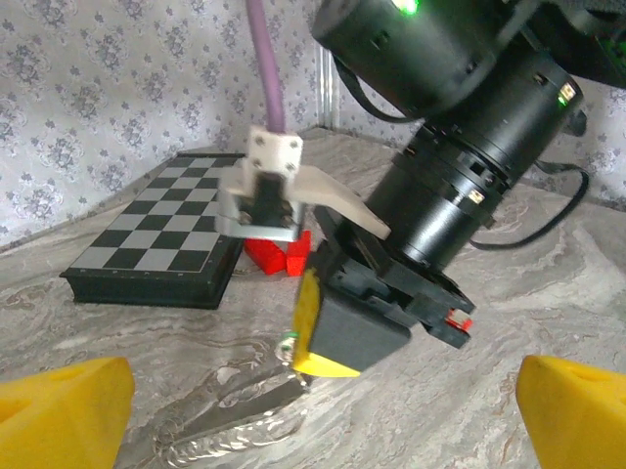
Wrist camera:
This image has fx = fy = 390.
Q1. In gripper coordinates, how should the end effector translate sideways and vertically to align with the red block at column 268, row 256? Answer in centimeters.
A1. 6.8 cm left; 16.2 cm down.

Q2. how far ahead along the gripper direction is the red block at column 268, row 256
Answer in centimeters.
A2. 35.7 cm.

